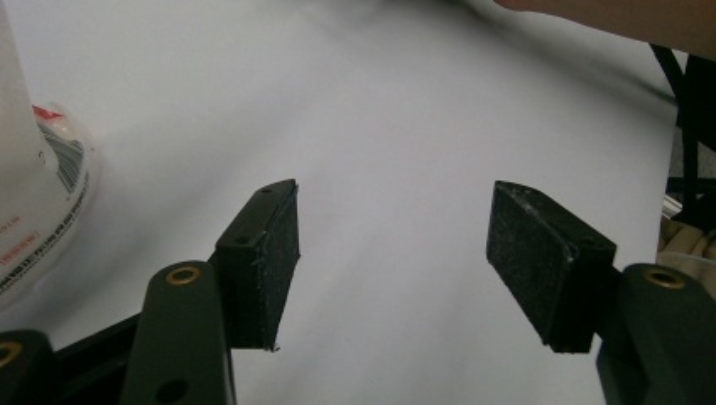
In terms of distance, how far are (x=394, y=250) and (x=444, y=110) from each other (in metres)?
0.12

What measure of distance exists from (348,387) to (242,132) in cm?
14.8

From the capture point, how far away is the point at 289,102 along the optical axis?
23.2cm

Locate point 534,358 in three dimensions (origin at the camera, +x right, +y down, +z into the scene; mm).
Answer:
(94, 84, 195)

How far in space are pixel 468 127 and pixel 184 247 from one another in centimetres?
19.6

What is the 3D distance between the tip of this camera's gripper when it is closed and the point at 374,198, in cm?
10.4

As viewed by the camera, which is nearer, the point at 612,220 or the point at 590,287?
the point at 590,287

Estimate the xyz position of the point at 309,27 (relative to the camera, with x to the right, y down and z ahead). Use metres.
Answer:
(-0.035, -0.128, 0.267)

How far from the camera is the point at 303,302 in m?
0.18

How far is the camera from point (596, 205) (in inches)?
10.07

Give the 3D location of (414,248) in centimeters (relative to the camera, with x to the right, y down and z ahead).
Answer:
(3.2, 2.6, 20.7)

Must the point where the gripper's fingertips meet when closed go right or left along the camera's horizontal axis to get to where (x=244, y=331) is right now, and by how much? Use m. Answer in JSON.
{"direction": "left", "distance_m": 0.034}

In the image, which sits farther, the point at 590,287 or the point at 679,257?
the point at 679,257

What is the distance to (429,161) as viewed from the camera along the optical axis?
237 millimetres

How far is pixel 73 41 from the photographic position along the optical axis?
0.21 metres

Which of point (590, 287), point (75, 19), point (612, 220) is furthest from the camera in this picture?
point (612, 220)

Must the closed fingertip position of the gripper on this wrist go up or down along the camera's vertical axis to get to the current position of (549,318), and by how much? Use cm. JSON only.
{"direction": "down", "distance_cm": 2.3}

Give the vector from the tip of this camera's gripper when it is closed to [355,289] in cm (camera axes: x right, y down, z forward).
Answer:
(-1.1, 4.3, 7.7)

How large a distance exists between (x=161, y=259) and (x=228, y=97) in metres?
0.10

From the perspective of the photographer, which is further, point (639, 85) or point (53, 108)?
point (639, 85)

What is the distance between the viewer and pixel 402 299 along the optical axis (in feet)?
0.63

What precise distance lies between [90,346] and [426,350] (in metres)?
0.15

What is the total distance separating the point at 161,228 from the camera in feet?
0.59

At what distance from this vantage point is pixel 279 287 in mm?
85

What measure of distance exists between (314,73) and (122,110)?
11.7 cm

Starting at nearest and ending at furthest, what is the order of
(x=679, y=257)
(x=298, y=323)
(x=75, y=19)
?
(x=298, y=323) → (x=75, y=19) → (x=679, y=257)

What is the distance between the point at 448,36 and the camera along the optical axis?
0.981 feet
